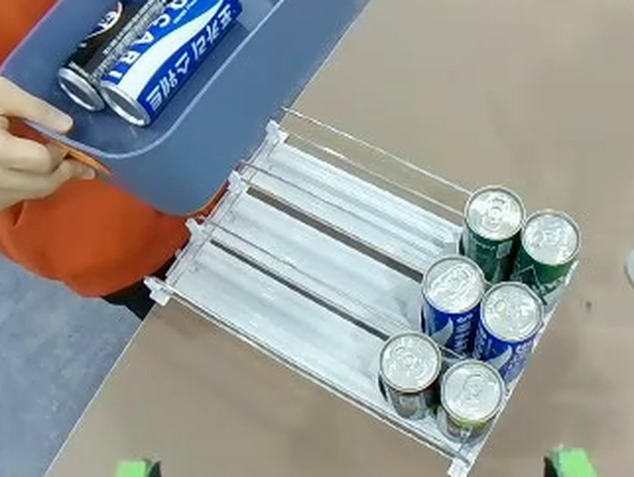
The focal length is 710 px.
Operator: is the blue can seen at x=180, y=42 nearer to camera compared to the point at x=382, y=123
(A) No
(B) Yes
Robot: (B)
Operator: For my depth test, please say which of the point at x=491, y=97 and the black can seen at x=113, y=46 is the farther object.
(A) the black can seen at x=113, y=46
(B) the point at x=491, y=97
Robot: (B)
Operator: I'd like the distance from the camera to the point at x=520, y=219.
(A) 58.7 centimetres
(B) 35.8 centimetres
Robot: (A)
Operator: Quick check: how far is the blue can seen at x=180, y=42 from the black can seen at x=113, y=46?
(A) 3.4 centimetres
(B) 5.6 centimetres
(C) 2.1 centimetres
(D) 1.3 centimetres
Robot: (B)
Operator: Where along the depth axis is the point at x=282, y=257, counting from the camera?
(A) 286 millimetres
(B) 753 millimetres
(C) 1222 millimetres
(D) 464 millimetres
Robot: (B)
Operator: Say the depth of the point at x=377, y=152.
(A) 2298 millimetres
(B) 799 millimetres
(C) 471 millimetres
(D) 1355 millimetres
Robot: (B)
